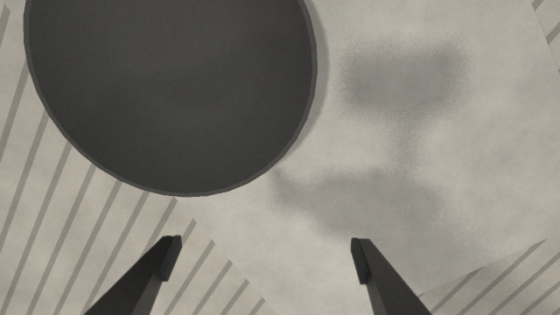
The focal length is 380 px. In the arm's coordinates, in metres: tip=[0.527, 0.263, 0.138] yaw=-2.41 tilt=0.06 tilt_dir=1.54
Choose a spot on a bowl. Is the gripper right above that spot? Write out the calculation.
Bowl: at (175, 86)
Spot straight below the gripper: (279, 138)
Gap right in the image ≈ -0.074 m
Gap up in the image ≈ 0.024 m
Image right, in the arm's axes = (cos(yaw), sin(yaw)) = (cos(-2.41), sin(-2.41)) = (-0.744, -0.668)
Image up, in the arm's axes = (-sin(yaw), cos(yaw)) = (0.668, -0.744)
Move = gap right · image right + gap up · image up = -0.074 · (-0.744, -0.668) + 0.024 · (0.668, -0.744) = (0.071, 0.032) m
Goal = tip + move = (0.527, 0.263) + (0.071, 0.032) = (0.598, 0.295) m
Distance to move = √(0.071² + 0.032²) = 0.078 m
Lined up (within 0.02 m)? 0.078 ≥ 0.02, so no
